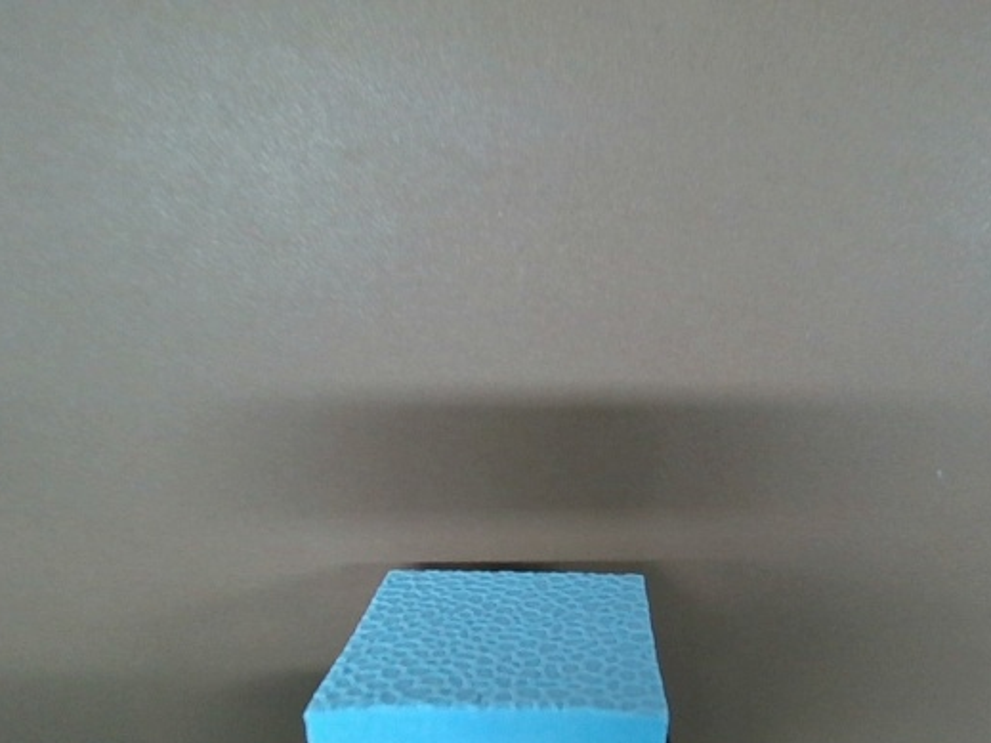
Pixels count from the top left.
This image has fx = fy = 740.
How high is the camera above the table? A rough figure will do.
17 centimeters.
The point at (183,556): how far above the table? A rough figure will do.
0 centimeters.
